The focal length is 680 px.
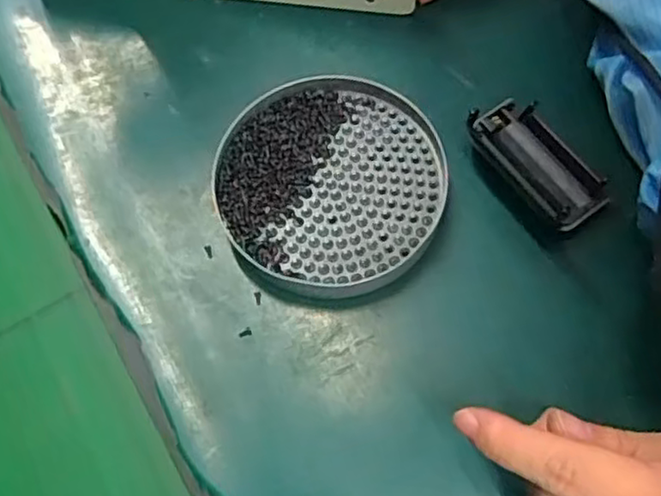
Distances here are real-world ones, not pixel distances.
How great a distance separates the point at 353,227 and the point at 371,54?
0.367ft

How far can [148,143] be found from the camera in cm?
37.5

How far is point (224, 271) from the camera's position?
34.3 cm

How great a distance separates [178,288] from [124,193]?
0.062 metres

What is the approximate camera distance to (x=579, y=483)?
23.3 cm

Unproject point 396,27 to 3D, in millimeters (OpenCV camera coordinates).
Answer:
(38, -127, 393)

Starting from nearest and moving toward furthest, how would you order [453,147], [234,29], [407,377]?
[407,377], [453,147], [234,29]

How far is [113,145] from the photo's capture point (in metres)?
0.372

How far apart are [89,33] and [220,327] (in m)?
0.200

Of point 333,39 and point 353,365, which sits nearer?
point 353,365

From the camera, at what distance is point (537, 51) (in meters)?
0.383

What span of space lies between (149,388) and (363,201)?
0.443ft

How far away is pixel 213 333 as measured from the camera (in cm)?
33.0

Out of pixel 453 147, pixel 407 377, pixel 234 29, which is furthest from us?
pixel 234 29

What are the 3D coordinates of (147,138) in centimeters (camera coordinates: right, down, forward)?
(-9.8, -5.9, 37.5)

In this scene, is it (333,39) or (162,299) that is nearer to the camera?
(162,299)

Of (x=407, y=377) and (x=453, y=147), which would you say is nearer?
(x=407, y=377)

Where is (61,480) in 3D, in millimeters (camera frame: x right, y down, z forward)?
(-124, 107, 324)

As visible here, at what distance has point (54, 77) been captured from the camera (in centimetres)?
38.8

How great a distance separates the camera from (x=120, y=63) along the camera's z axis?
0.394 m

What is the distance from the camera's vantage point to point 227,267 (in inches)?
13.53

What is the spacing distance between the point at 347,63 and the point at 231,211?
0.377 feet

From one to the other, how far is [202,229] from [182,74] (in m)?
0.100
